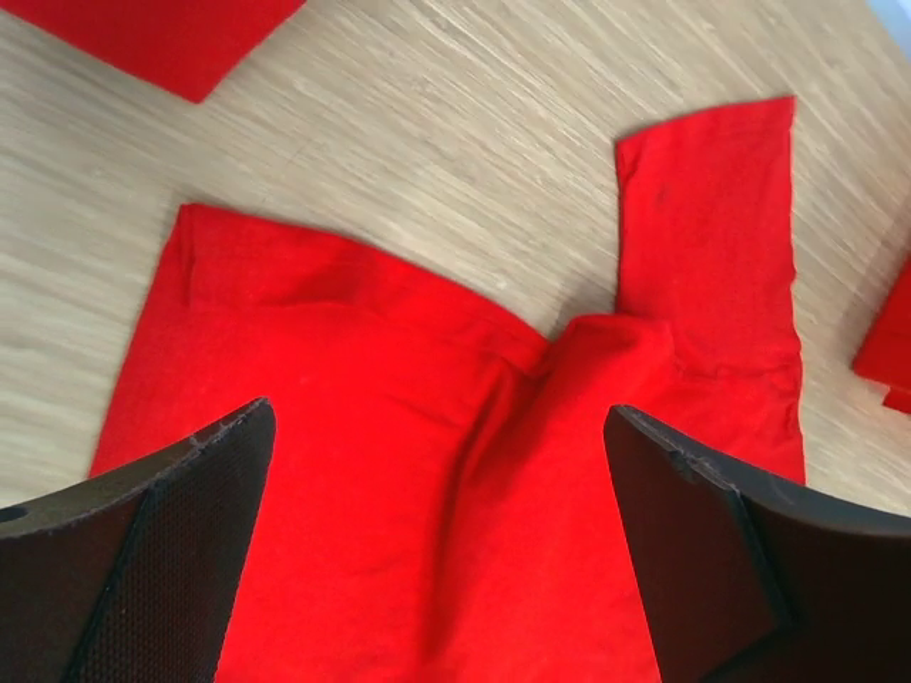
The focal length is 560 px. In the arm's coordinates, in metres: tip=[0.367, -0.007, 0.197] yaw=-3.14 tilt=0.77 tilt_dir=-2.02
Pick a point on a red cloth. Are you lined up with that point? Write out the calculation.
Red cloth: at (437, 539)
Going straight down, the gripper lands at: (321, 317)
Gap right in the picture ≈ 0.071 m
Gap up in the picture ≈ -0.156 m
Picture right, in the arm's axes = (cos(yaw), sin(yaw)) = (cos(-3.14), sin(-3.14)) = (-1.000, -0.002)
Picture up, in the arm's axes = (-sin(yaw), cos(yaw)) = (0.002, -1.000)
Move = gap right × picture right + gap up × picture up = 0.071 × (-1.000, -0.002) + (-0.156) × (0.002, -1.000) = (-0.071, 0.156) m
Target = tip + move = (0.367, -0.007) + (-0.071, 0.156) = (0.296, 0.149) m
Length of the move = √((-0.071)² + 0.156²) = 0.171 m
Lined up (within 0.02 m)? 0.171 ≥ 0.02, so no
